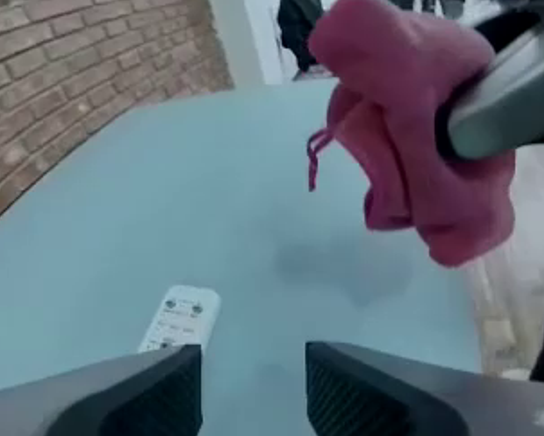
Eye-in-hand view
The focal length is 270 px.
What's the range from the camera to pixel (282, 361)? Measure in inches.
6.9
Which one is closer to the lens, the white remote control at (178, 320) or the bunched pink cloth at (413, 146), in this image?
bunched pink cloth
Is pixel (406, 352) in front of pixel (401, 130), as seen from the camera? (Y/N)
N
